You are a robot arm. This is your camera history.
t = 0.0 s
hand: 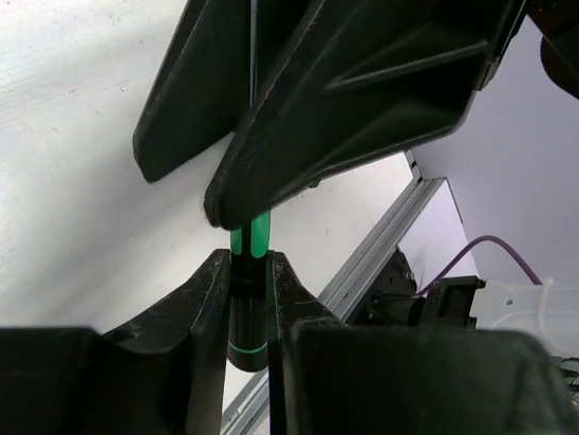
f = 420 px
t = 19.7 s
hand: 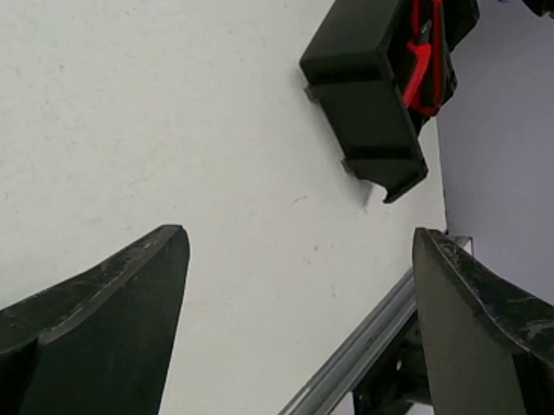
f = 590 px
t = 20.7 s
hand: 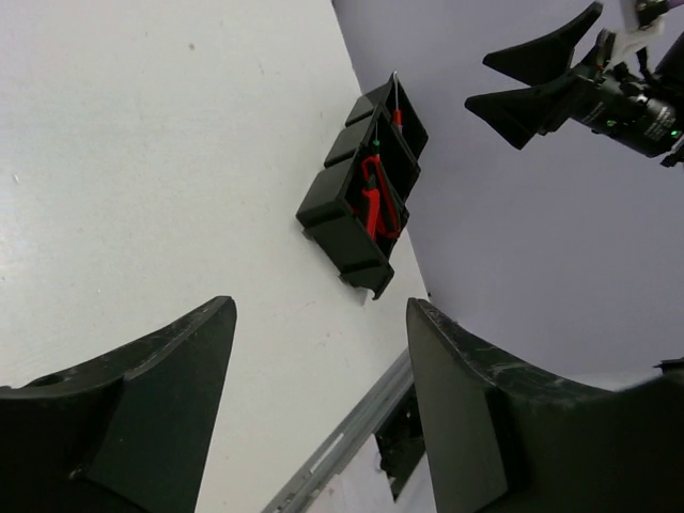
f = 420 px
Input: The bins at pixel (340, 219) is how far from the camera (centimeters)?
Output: 51.5
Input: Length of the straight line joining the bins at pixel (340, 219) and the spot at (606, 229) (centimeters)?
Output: 48.8
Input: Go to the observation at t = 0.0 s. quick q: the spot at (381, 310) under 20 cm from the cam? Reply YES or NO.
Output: NO
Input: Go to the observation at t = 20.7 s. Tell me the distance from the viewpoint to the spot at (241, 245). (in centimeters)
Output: 46.2
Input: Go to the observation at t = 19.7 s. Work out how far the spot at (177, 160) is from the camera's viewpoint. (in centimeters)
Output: 37.9
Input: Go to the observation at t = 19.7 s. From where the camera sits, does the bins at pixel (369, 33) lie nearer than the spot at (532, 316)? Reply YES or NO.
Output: NO
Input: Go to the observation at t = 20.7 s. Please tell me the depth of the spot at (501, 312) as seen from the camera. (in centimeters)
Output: 83.4
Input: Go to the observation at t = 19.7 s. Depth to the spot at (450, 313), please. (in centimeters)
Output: 10.7
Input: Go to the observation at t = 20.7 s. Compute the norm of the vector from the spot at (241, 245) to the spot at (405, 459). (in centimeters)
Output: 41.9
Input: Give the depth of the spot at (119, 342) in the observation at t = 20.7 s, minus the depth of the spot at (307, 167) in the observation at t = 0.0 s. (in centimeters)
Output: 23.6
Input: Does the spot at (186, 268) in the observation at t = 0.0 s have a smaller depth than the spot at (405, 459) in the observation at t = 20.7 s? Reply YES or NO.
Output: YES
